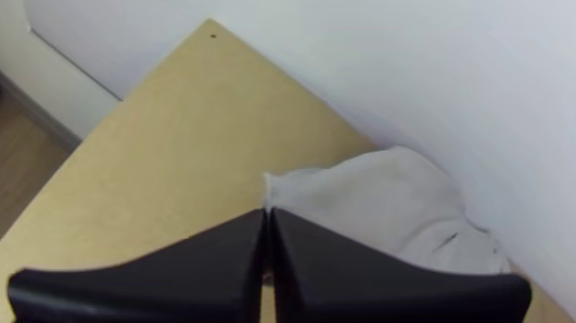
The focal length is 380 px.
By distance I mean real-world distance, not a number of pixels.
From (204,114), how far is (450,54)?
311 mm

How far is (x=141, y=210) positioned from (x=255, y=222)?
296 millimetres

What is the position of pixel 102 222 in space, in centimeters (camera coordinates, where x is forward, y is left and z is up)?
(32.7, 17.6, -6.3)

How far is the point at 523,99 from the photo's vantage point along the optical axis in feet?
1.393

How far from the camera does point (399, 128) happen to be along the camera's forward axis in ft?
1.775

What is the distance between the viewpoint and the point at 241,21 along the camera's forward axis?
1.608 ft

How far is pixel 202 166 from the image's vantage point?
16.01 inches

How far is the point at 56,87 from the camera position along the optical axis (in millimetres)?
843

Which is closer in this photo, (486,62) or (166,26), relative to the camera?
(486,62)

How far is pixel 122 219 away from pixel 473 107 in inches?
17.80

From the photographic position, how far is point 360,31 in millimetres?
445

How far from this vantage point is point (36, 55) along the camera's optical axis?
2.546ft

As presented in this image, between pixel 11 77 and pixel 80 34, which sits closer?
pixel 80 34

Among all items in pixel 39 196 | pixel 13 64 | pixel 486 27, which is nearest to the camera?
pixel 39 196

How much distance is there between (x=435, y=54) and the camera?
0.431m

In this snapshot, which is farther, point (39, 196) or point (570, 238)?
point (570, 238)

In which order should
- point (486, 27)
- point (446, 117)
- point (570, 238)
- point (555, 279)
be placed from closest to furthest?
1. point (486, 27)
2. point (446, 117)
3. point (570, 238)
4. point (555, 279)

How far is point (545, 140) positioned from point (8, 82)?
56.15 inches

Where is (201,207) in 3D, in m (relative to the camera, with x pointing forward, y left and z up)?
(0.388, 0.091, -0.050)

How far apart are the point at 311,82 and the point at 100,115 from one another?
1.930 feet

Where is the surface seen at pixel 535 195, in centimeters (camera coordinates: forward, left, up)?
(53.9, -42.2, -7.0)

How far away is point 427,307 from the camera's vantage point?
0.041 metres

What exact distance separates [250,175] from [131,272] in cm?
38.2
